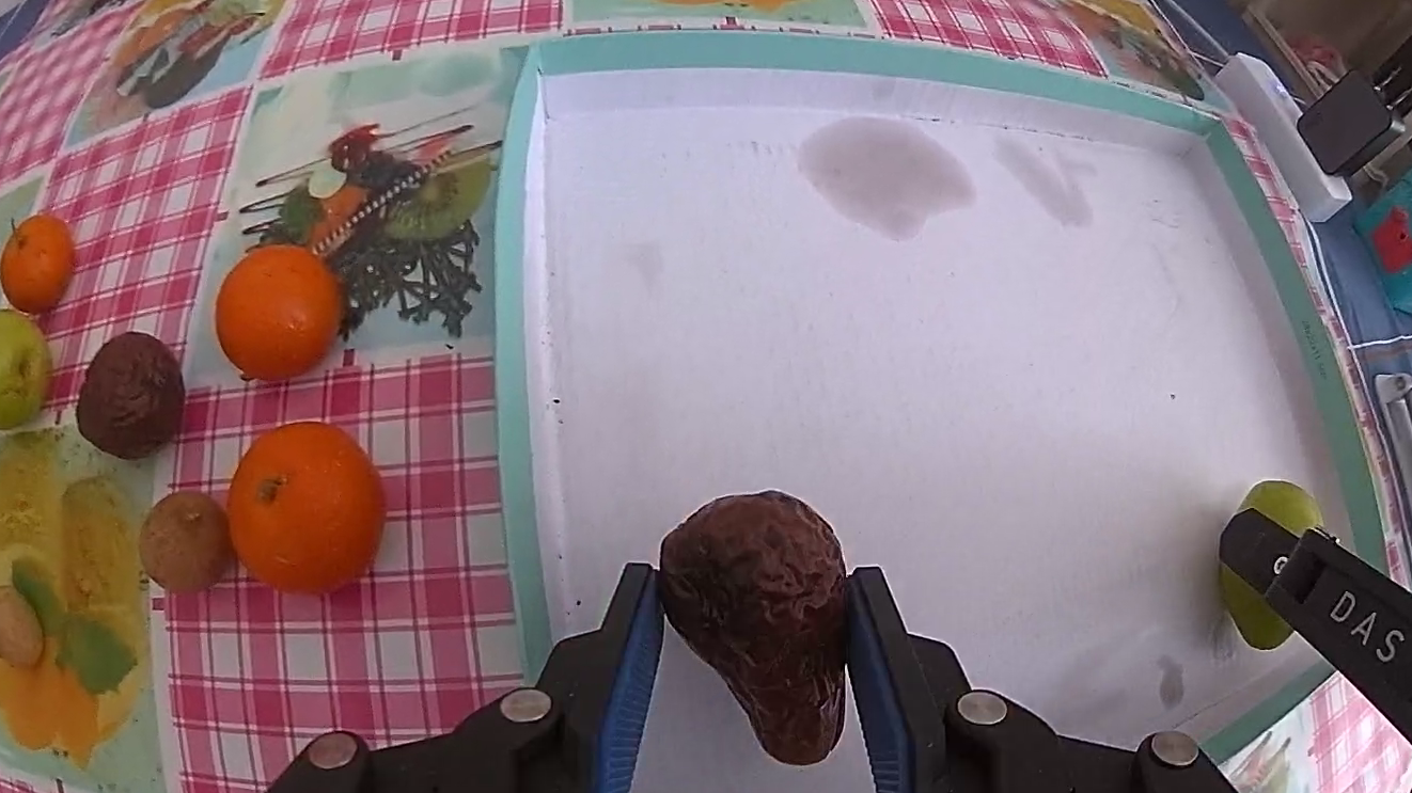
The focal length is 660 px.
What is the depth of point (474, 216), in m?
0.174
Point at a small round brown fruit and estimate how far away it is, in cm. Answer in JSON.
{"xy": [185, 533], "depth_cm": 10.9}
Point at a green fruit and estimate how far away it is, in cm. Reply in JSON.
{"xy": [1282, 504], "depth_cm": 15.6}
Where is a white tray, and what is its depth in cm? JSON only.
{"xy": [1028, 407], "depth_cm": 17.9}
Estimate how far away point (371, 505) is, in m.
0.123
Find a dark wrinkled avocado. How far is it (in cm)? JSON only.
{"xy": [754, 571], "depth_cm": 10.5}
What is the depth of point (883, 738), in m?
0.080
